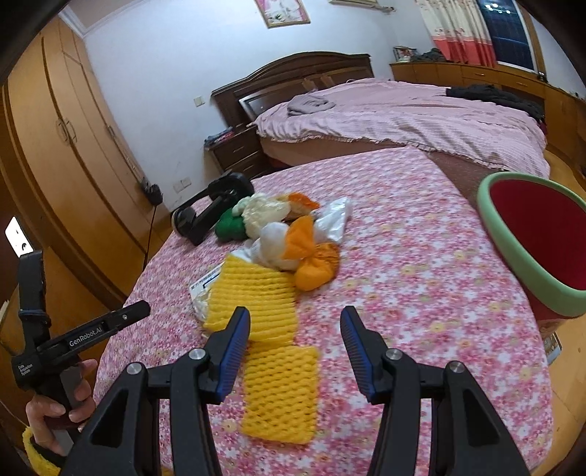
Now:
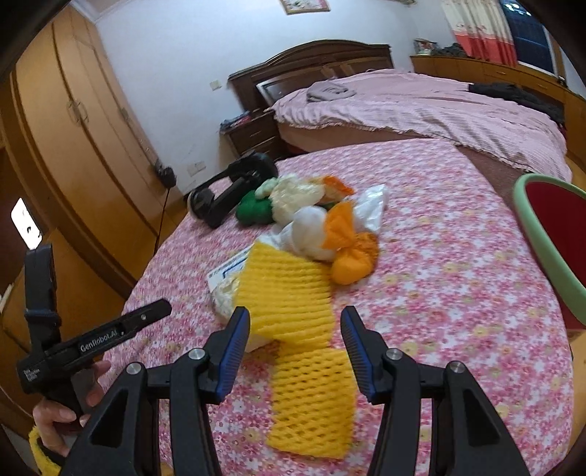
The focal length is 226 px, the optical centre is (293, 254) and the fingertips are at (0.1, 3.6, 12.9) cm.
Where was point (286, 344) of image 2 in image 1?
[255, 343]
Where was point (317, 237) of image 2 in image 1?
[279, 249]
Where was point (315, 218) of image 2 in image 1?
[279, 233]
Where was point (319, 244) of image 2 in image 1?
[281, 255]
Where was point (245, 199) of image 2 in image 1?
[224, 217]
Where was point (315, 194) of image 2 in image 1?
[281, 210]
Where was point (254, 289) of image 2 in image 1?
[225, 296]
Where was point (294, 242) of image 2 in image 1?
[262, 255]
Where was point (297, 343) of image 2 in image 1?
[262, 341]
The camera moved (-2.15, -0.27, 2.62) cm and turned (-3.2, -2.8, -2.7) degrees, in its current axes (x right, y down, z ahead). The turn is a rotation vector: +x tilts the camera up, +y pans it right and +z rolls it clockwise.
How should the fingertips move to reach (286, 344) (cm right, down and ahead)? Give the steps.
In image 1: (255, 343)
Lens distortion: too large to triangulate
Estimated depth ≈ 15.6 cm
Right of the camera ≈ -0.6 cm
Down from the camera ≈ 6.6 cm
Offset = (right, down, depth) - fingertips = (-0.6, 6.6, 15.6) - (0.1, 3.6, 12.9) = (-0.7, 3.0, 2.7) cm
Between the fingers? no
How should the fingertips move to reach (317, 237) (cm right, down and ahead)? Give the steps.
In image 1: (279, 249)
Lens distortion: small
Corrected for the turn = (279, 249) rotated by (3.2, 2.8, 2.7) degrees = (291, 236)
Shift in x = 291 - 317 = -26 px
Pixels from centre = 291 - 293 = -2 px
Depth = (focal length × move right - pixels from centre × move ahead) / shift = (226 × (-2.15) - (-2) × 2.62) / (-26) = (-485.9 - (-5.24)) / (-26) = -480.66 / (-26) = 18.5 cm
Right of the camera = (x - centre x) × depth / focal length = (317 - 293) × 18.5 / 226 = 2.0 cm
Down from the camera = (y - centre y) × depth / focal length = (237 - 254) × 18.5 / 226 = -1.4 cm
Offset = (right, down, depth) - fingertips = (2.0, -1.4, 18.5) - (0.1, 3.6, 12.9) = (1.9, -5.0, 5.6) cm
Between the fingers? no
